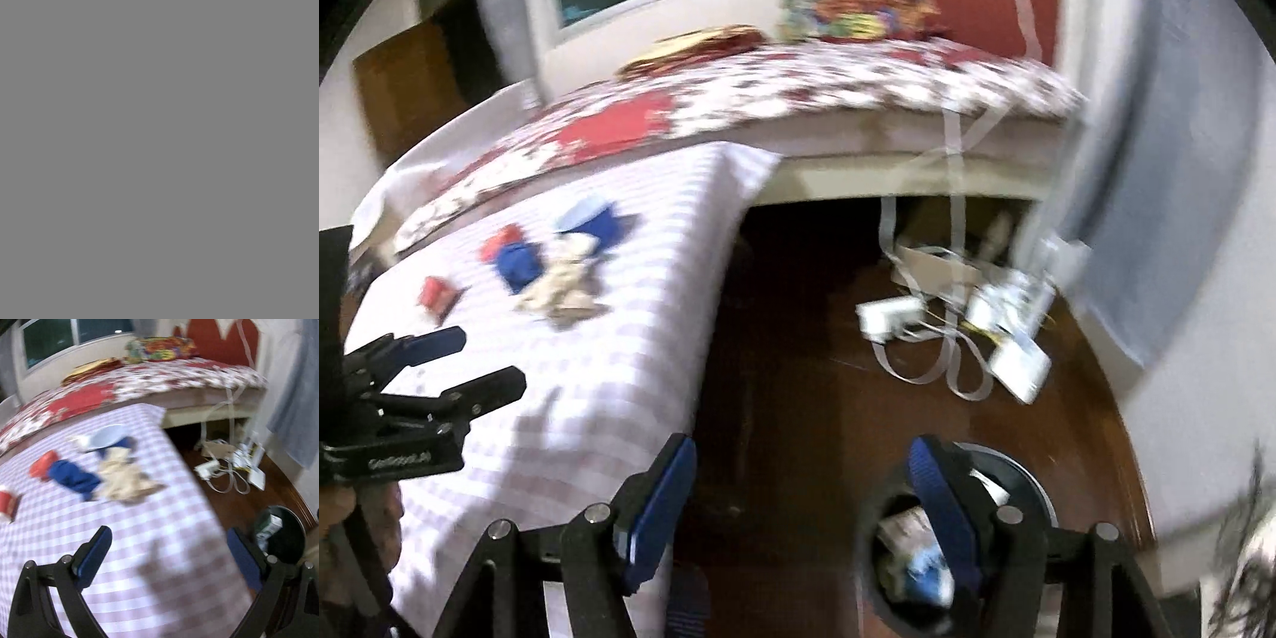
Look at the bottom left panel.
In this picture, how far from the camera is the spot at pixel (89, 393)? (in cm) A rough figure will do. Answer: 48 centimeters
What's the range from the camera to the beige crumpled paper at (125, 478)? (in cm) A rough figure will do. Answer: 21 centimeters
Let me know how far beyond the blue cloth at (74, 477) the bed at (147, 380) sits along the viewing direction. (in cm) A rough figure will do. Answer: 25 centimeters
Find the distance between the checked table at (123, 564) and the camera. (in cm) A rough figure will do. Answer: 17 centimeters
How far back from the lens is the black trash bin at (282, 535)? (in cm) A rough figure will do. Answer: 43 centimeters
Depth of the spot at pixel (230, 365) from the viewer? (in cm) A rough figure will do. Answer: 66 centimeters
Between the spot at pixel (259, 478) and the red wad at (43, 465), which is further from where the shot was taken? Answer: the spot at pixel (259, 478)
